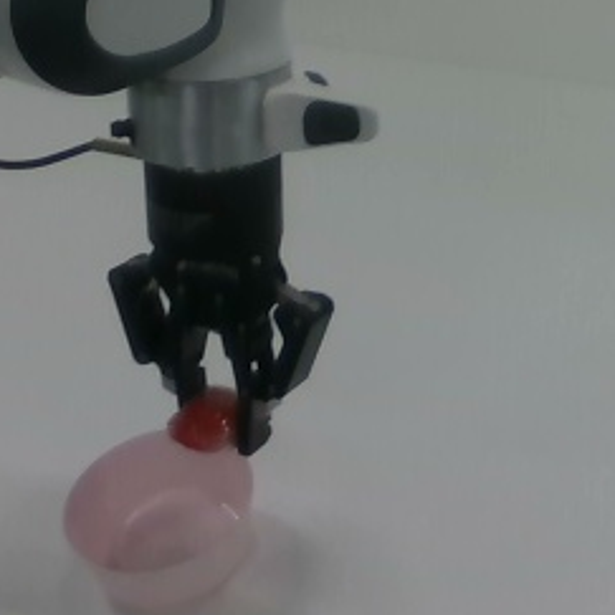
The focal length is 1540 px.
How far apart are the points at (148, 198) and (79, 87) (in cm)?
12.0
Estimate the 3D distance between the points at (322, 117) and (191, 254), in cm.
10.0
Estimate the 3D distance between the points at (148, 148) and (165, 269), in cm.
9.1
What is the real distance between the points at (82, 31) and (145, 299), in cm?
24.3
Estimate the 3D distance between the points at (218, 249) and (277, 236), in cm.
3.9
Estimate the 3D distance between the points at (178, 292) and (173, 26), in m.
0.186
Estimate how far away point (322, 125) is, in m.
0.812
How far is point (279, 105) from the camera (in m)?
0.795
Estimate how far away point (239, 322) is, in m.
0.841
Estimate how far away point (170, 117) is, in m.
0.783
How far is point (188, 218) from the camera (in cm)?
80.6
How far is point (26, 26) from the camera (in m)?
0.688
